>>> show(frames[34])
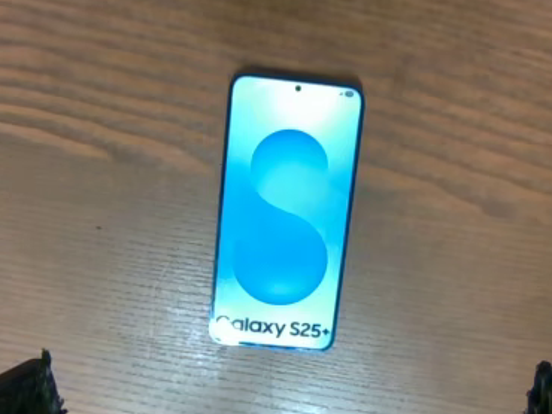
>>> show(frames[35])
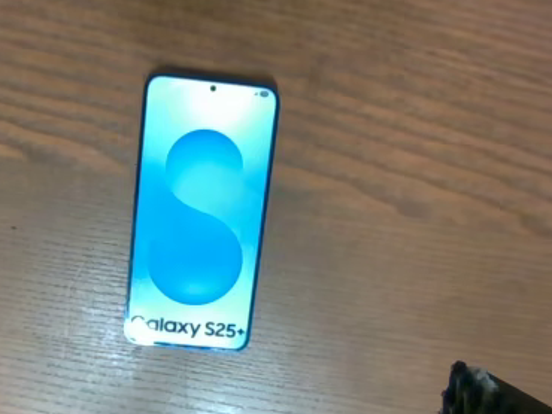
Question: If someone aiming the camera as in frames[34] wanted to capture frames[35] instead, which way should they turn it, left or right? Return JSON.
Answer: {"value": "right"}

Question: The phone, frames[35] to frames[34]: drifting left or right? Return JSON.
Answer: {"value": "right"}

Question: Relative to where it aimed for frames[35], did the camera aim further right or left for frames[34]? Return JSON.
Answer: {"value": "left"}

